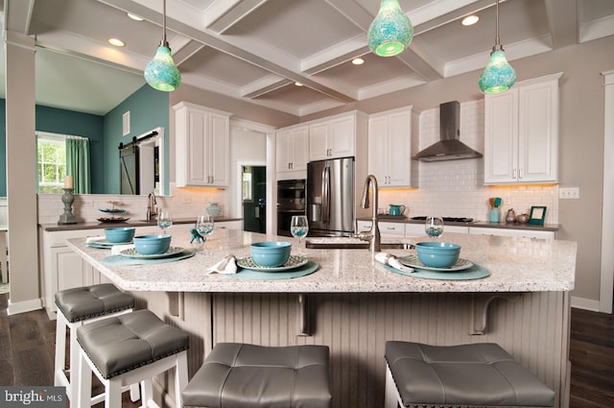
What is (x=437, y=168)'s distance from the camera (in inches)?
164

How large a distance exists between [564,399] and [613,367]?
1.16 m

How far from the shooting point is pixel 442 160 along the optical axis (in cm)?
411

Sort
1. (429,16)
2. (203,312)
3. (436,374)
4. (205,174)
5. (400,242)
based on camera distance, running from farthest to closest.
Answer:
(205,174) > (429,16) > (400,242) > (203,312) > (436,374)

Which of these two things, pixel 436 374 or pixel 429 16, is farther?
pixel 429 16

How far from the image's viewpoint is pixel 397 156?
165 inches

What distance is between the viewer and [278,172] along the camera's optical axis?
17.6 ft

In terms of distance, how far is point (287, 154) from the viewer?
5207mm

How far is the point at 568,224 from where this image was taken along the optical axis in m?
3.25

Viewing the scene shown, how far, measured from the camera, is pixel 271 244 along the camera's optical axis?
122 cm

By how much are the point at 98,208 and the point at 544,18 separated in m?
5.15

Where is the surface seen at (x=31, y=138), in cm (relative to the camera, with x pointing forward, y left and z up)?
(301, 272, 64)

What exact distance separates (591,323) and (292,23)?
4.01 metres

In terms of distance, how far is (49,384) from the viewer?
6.02 feet

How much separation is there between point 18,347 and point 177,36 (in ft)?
10.3

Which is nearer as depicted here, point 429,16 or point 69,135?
point 429,16

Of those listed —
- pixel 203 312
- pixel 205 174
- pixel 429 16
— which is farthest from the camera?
pixel 205 174

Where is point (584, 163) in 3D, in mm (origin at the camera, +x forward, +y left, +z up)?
(3148, -2866, 416)

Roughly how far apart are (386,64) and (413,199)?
1858 millimetres

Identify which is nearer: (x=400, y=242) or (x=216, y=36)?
(x=400, y=242)

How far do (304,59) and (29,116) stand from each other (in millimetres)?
2995

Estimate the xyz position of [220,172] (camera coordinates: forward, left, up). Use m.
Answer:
(4.34, 1.23, 0.45)

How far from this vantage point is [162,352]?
116 centimetres
